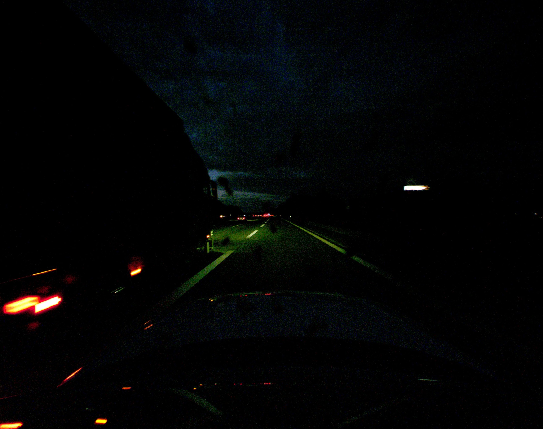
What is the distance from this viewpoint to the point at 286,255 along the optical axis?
24.5 feet

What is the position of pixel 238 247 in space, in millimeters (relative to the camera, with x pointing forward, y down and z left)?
(9521, 1597, 1743)

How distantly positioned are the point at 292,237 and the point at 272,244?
122 inches

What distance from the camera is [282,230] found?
1929 centimetres

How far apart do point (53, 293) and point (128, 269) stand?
1203mm

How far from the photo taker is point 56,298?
2368 millimetres

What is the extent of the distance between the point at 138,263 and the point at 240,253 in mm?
4497

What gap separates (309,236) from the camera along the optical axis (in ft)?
45.9

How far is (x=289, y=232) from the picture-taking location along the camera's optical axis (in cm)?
1747

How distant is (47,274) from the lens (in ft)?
8.21

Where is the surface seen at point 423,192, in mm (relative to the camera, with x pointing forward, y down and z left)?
(31789, -3181, -23265)

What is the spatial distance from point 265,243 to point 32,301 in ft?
29.2

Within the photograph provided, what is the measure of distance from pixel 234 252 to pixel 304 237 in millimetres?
6422

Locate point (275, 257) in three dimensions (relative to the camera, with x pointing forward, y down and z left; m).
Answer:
(7.22, 1.54, -0.02)

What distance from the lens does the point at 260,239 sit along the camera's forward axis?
12.5 meters

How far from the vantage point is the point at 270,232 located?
1702 cm

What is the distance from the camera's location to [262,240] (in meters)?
12.0

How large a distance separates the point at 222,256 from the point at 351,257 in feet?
15.2
